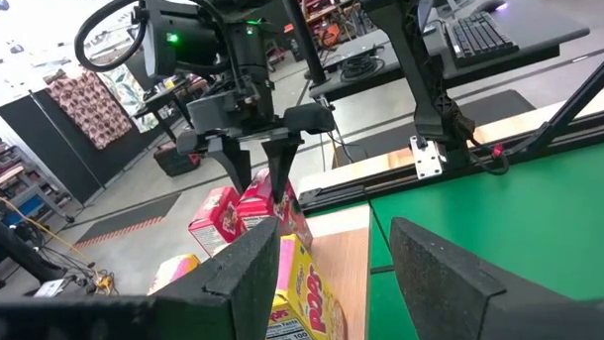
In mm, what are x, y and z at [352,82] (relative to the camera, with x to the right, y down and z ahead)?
(164, -285, 1050)

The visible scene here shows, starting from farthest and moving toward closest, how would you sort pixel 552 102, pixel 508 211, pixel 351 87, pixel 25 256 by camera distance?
pixel 25 256 → pixel 552 102 → pixel 351 87 → pixel 508 211

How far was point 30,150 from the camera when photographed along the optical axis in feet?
14.087

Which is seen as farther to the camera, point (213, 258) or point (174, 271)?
point (174, 271)

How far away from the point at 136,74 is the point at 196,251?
283.4 cm

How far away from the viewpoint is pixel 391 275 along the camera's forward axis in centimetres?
53.7

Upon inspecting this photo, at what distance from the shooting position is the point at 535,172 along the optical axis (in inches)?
22.68

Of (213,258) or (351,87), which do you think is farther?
(351,87)

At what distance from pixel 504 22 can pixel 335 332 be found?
1222 millimetres

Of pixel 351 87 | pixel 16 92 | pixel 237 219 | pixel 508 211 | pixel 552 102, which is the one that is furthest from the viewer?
pixel 16 92

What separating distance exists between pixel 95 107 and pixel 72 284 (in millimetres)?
3204

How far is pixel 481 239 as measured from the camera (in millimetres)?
515

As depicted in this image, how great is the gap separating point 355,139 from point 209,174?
1.784 meters

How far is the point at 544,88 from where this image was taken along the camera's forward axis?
2.331 metres

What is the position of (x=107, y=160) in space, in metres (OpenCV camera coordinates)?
(-3.143, -0.159, 5.197)

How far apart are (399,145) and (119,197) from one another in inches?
154.84

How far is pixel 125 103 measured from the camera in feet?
17.255

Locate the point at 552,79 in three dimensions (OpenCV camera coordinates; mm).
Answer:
(1894, -682, 2382)

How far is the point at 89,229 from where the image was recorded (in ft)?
12.998

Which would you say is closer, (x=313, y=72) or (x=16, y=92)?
(x=313, y=72)

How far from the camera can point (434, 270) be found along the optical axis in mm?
75

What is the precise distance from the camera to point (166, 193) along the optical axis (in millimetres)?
3846

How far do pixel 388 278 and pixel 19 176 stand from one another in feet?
16.914
